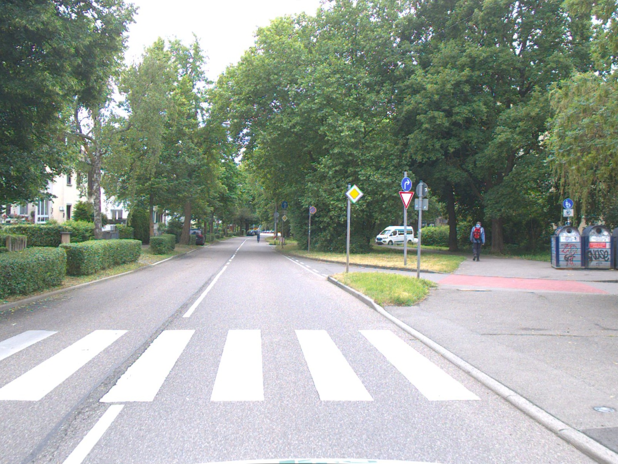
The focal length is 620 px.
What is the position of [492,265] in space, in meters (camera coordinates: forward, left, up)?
(27.31, -7.97, -1.38)

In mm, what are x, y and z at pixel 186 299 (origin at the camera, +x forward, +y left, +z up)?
(14028, 2767, -1443)

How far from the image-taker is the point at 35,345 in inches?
318

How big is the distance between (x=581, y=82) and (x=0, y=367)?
14336 millimetres

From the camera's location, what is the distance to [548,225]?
148ft

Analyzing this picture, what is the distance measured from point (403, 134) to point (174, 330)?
103 ft

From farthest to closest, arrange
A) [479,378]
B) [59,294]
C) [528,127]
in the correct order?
[528,127] > [59,294] > [479,378]

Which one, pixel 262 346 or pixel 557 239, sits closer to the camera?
pixel 262 346

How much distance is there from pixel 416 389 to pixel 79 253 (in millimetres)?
14490

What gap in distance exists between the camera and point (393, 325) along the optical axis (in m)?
10.3

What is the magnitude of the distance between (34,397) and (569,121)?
1342cm

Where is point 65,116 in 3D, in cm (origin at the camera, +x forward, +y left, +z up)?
(1608, 633, 285)

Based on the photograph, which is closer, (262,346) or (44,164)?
(262,346)

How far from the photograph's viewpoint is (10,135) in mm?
14840

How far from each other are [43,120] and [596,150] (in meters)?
12.6

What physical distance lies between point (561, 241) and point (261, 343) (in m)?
20.1

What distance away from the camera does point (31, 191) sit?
13.1 meters

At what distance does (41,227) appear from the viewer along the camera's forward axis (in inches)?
1366

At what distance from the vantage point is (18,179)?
12.8 metres

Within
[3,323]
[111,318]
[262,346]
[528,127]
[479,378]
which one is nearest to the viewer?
[479,378]

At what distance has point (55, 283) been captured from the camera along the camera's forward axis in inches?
611

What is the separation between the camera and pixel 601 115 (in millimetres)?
11079

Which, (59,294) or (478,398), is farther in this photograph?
(59,294)
